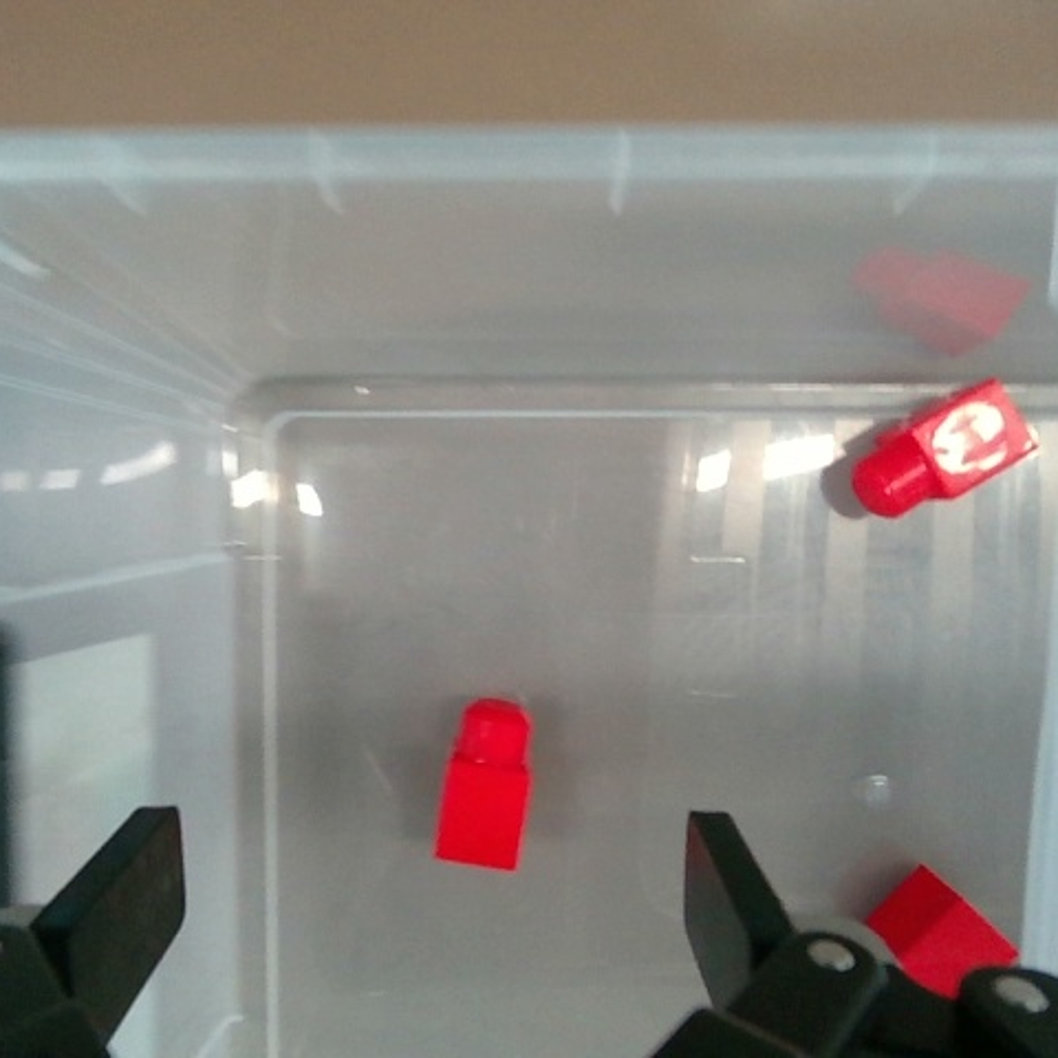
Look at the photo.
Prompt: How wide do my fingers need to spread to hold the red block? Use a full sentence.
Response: Edge to edge, the red block spans 3.2 cm.

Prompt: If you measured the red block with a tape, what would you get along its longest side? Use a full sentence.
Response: The real-world length of the red block comes to approximately 6.1 cm.

